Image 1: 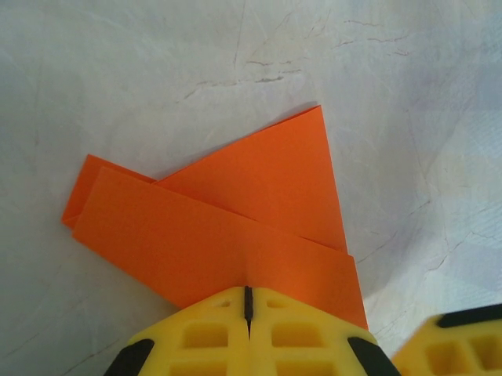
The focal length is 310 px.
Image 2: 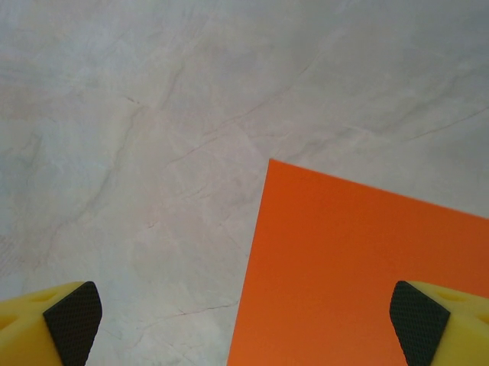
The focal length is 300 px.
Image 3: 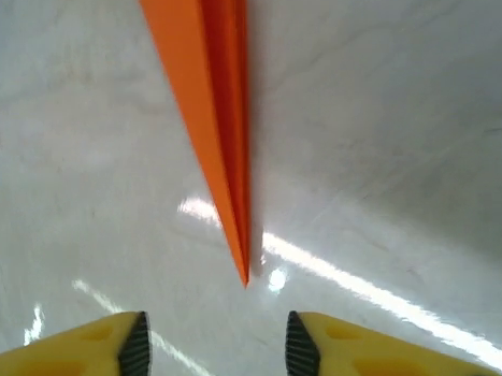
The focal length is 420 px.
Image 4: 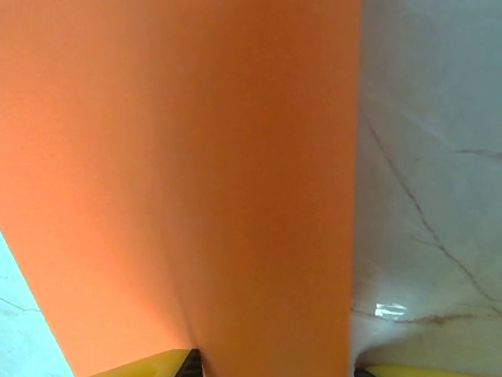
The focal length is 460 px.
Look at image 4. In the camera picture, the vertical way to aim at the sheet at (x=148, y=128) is up.
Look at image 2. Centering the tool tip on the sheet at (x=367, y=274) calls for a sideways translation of 7cm right.
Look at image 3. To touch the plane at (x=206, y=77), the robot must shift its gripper 0cm left, 4cm up and 8cm forward.
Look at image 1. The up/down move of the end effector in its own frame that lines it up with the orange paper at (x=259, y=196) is 3cm up.
